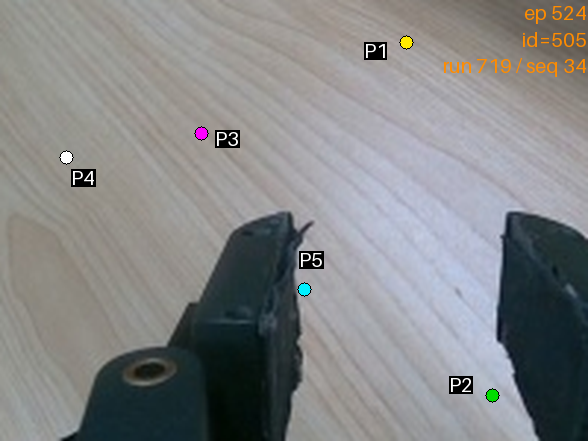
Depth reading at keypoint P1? 23 centimeters.
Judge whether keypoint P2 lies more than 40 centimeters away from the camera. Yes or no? No.
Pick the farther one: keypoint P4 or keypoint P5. Keypoint P4.
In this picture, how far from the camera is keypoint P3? 24 centimeters.
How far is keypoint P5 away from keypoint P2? 6 centimeters.
